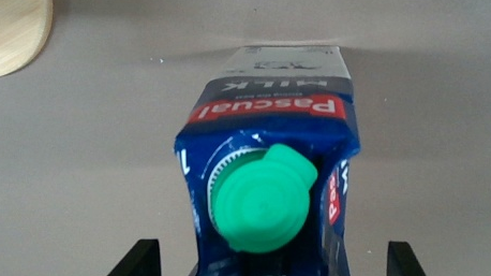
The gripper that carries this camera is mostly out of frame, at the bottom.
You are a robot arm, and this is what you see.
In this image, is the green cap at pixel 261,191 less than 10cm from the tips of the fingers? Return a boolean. true
